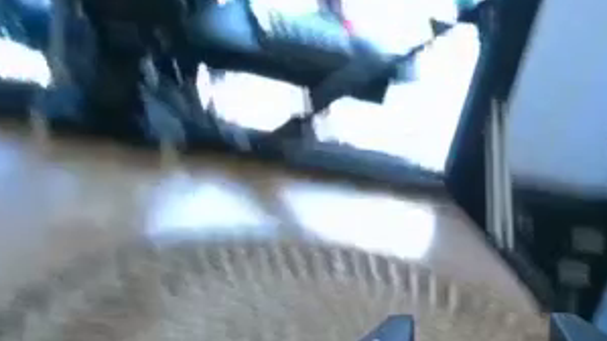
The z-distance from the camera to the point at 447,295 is 46.6 cm.
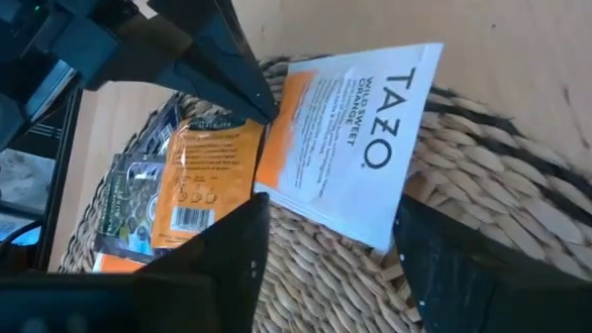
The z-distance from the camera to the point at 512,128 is 10.1 cm.
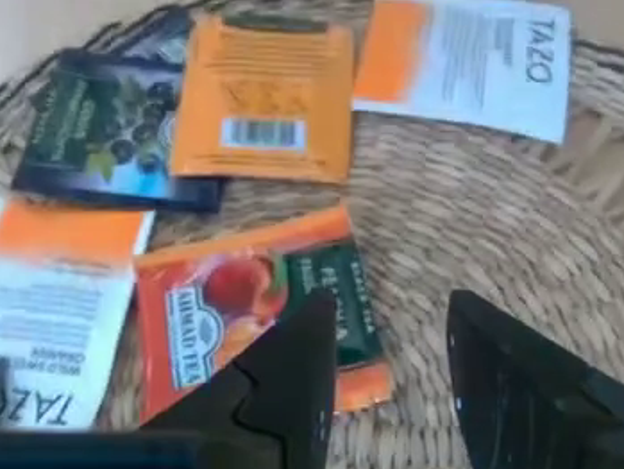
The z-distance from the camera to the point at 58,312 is 19.8 cm.
